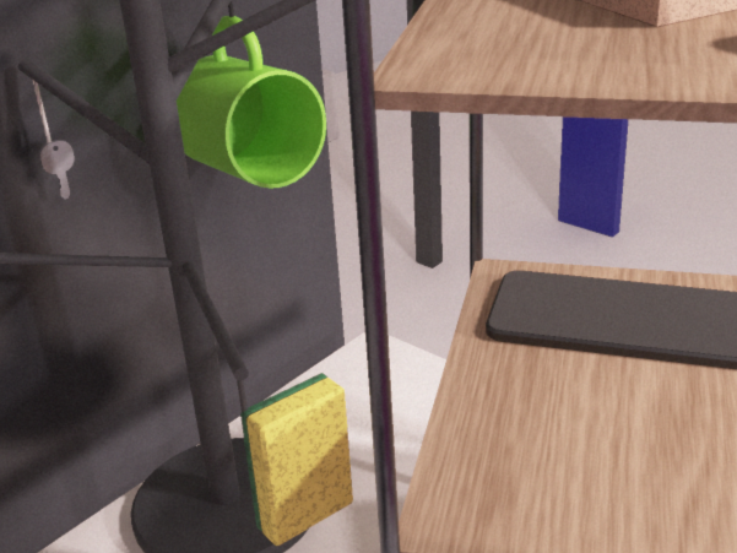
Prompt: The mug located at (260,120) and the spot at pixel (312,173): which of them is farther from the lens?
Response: The spot at pixel (312,173)

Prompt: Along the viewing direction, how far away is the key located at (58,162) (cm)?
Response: 72.5 cm

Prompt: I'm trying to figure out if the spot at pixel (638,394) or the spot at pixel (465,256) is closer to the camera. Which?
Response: The spot at pixel (638,394)

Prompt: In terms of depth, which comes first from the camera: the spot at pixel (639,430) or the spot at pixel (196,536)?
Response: The spot at pixel (639,430)

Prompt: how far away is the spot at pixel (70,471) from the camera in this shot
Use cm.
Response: 85.1 cm

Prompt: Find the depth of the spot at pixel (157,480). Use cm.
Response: 82.6 cm

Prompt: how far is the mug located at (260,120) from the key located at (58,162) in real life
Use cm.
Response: 18.1 cm

